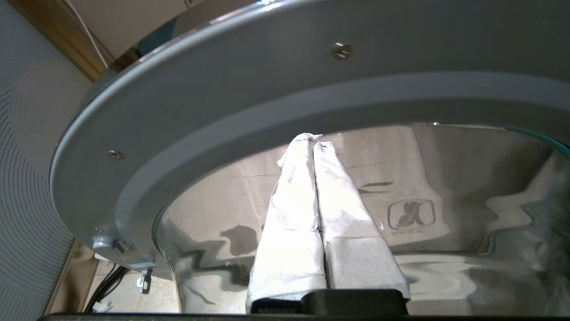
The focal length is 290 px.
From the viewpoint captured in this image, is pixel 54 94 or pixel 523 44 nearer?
pixel 523 44

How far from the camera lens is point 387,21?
0.126 metres

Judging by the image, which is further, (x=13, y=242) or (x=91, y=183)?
(x=13, y=242)

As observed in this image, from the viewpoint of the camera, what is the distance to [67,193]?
0.722 feet

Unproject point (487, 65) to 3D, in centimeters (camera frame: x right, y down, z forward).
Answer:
(10.3, -5.0, 14.4)

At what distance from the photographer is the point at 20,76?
1.054 metres

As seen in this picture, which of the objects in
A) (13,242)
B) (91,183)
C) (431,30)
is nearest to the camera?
(431,30)

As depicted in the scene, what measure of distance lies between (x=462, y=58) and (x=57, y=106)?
1.449 meters

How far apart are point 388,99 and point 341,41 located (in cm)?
4.1

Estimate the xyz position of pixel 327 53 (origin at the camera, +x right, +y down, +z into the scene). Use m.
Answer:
(0.021, -0.053, 0.138)

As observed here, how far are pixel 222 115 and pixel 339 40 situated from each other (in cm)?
7.3

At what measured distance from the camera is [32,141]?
1.053 m

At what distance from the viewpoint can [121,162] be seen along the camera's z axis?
19.7cm

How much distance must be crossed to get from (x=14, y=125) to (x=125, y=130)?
1.198 metres

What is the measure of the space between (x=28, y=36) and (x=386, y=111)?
1.484m

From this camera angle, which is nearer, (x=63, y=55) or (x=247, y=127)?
(x=247, y=127)

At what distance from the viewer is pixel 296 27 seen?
0.416ft

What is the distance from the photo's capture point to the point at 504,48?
5.34 inches

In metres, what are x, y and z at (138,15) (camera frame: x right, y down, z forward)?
(-0.595, -0.611, 1.171)

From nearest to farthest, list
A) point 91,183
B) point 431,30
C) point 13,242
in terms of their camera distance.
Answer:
point 431,30 → point 91,183 → point 13,242

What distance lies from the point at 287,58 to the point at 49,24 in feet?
4.936

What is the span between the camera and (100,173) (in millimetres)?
205

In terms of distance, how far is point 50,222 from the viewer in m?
1.056
